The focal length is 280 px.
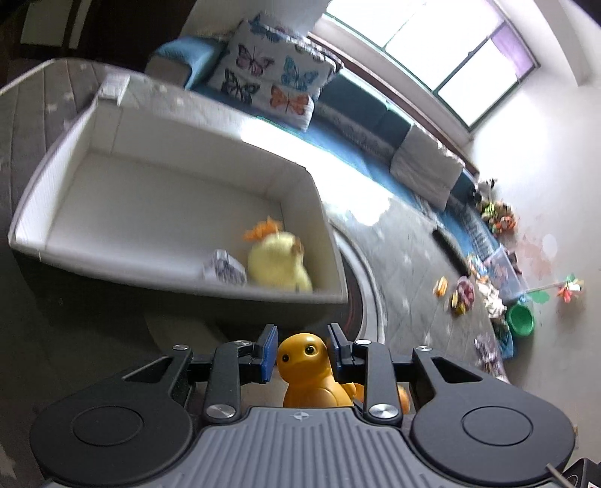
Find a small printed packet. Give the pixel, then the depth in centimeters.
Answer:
(225, 268), 23.2 centimeters

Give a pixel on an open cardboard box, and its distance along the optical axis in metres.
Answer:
(112, 187), 0.232 metres

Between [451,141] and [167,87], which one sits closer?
[167,87]

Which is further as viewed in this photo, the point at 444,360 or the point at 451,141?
the point at 451,141

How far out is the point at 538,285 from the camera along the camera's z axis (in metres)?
1.527

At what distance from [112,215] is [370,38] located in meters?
2.637

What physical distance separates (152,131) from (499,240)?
247.7 centimetres

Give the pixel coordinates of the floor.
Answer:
(544, 338)

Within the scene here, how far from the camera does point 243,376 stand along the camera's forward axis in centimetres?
9.9

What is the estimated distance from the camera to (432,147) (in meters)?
1.745

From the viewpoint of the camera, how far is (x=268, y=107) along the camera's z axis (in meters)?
1.278

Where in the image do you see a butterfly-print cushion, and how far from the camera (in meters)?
[271,82], 1.235 meters

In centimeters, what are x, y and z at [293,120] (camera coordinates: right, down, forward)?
(-5.1, -75.9, 134.2)

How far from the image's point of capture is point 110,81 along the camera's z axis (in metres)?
0.300

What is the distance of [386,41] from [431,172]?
1.337m

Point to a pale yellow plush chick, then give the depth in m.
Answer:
(278,262), 0.250 m

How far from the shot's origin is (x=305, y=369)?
0.467 ft

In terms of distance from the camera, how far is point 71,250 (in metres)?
0.178

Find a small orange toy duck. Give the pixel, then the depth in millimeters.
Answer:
[308,369], 142 millimeters

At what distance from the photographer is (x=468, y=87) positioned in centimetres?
208.2

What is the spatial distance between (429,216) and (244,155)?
5.731 ft

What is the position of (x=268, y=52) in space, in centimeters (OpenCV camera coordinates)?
(-17.8, -110.1, 114.2)
